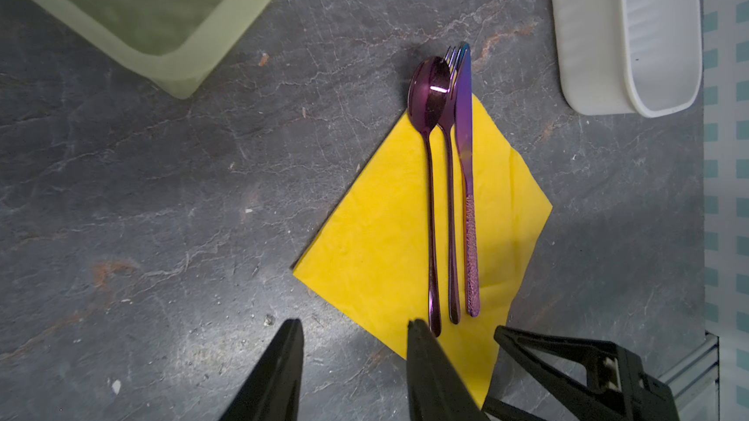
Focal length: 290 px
**Tell me, which is farther from the gripper's fingertips: the purple spoon seen at <429, 99> or the knife seen at <466, 135>?**
knife

**The purple spoon seen at <429, 99> is the goal: which vertical direction on screen gets the fork seen at <450, 171> there?**
up

**In the frame, is the fork seen at <450, 171> left or right of the gripper jaws?**
right

**Would a 9 centimetres advance along the gripper axis move the fingertips beyond the level of the fork seen at <450, 171>? Reply YES or NO.**
NO.

